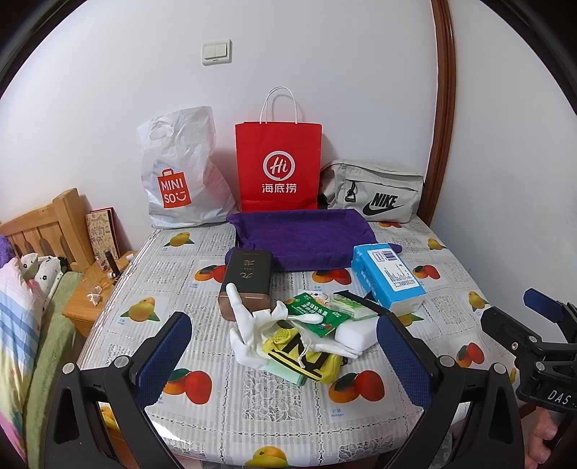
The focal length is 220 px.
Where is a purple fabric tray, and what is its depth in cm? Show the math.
Location: (306, 234)
Endpoints: (235, 243), (375, 237)
Size in the image = √((375 - 235)² + (243 - 237)²) = 140 px
True size ≈ 34.4 cm
Depth = focal length · true size / size in the image = 220 · 34.4 / 140 = 54.1 cm
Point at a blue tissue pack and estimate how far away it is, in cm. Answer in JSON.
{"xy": [387, 276], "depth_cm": 37.1}
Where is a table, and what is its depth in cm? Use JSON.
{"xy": [252, 415], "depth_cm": 22.9}
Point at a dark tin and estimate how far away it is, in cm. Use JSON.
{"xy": [249, 279], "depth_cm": 35.1}
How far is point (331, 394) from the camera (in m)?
0.26
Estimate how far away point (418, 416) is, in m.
0.21
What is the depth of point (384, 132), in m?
0.64
